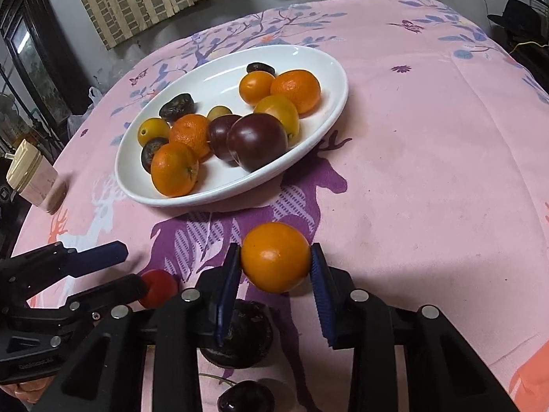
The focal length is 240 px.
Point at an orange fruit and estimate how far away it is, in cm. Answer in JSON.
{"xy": [275, 257], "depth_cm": 10.2}
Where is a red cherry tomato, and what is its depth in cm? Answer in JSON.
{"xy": [159, 288], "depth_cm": 13.3}
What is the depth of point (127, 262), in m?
0.179
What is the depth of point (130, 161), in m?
0.228
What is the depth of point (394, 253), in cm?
12.7
